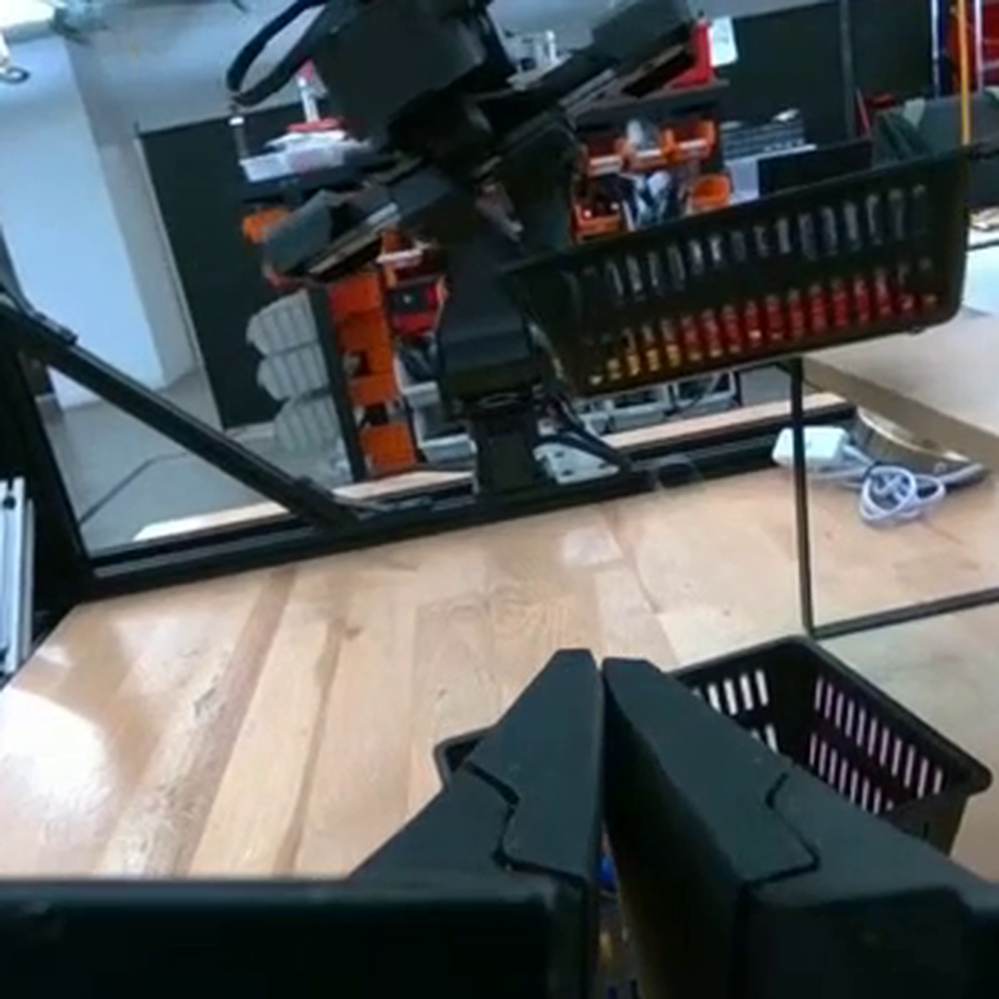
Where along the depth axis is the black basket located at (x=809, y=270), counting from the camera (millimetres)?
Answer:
approximately 309 millimetres
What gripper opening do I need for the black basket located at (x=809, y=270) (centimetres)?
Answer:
approximately 5.2 centimetres
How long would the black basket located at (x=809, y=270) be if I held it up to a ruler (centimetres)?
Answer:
approximately 13.8 centimetres
